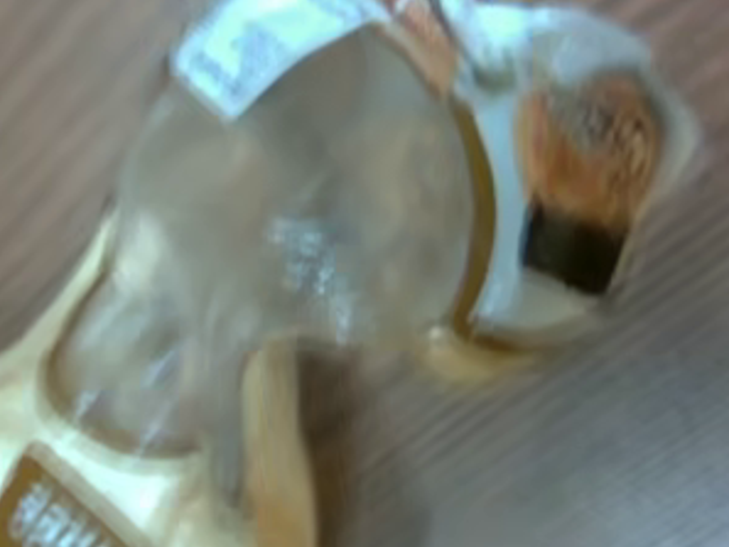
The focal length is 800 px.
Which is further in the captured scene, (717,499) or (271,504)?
(717,499)

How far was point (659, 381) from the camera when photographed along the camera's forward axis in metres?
0.216

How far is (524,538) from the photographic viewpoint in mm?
224

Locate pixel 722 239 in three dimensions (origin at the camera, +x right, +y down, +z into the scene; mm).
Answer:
(86, -8, 209)

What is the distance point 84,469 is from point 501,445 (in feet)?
0.362

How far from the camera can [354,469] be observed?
224mm

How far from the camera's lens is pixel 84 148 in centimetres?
21.6

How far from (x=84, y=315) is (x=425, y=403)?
97 mm

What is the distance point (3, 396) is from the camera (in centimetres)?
19.0

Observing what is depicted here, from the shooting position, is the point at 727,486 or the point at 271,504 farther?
the point at 727,486

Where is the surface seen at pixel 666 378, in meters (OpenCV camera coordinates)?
(0.076, 0.027, 0.215)

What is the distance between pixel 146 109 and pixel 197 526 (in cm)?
11.1

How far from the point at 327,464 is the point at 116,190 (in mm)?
97

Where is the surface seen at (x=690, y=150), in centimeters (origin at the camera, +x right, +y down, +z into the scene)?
(7.7, -2.9, 20.6)

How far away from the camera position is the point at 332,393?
22.1 cm

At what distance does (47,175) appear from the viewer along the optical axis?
0.713 ft

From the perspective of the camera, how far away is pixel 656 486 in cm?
22.0

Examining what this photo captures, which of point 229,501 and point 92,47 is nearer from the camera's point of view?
point 229,501

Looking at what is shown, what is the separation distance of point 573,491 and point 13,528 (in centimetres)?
14.6

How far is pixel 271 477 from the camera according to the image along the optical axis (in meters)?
0.195
